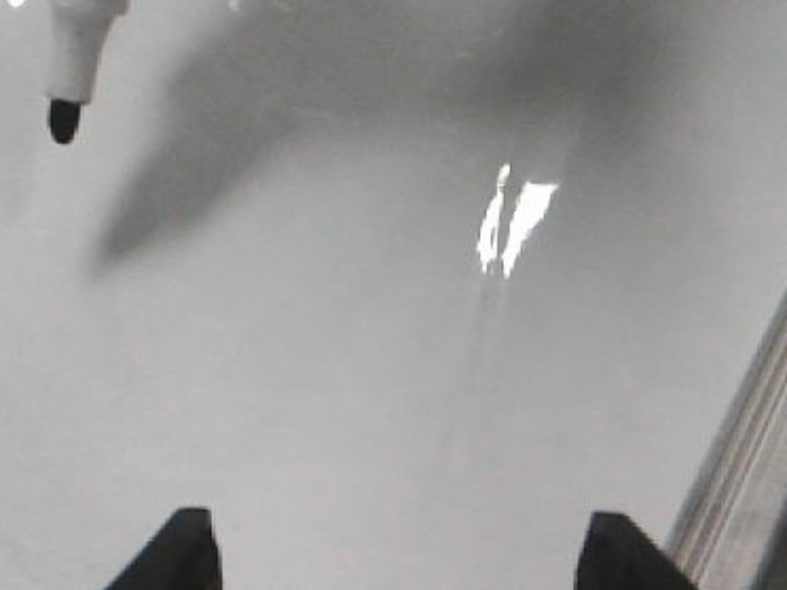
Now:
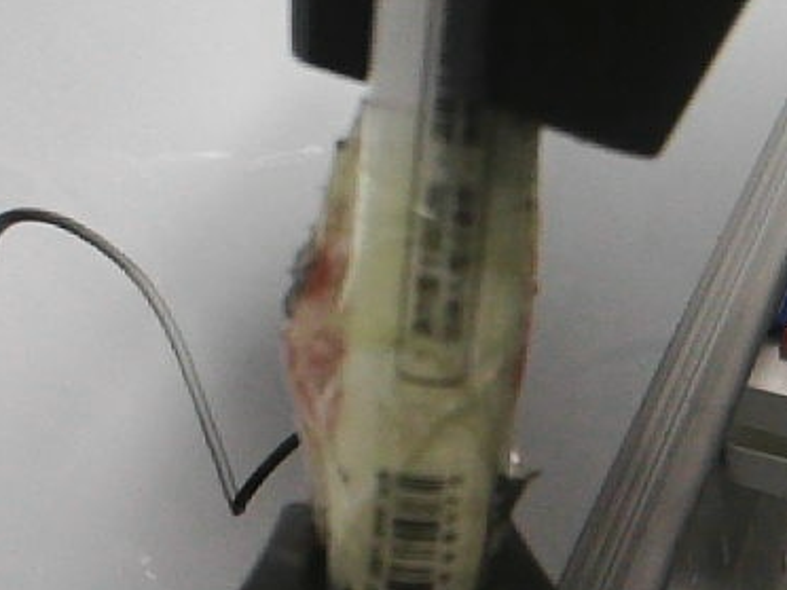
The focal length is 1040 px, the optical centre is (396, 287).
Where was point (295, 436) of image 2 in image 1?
hidden
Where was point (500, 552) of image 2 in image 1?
on the gripper
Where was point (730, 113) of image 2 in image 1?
out of view
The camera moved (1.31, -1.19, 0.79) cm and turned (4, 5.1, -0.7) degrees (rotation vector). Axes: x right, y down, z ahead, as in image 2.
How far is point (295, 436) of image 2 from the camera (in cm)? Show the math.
Match in image 1: hidden, so can't triangulate
Depth ≈ 20.1 cm
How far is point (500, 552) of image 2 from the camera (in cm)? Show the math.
Match in image 1: it moves with the camera, so can't triangulate
Depth ≈ 10.0 cm
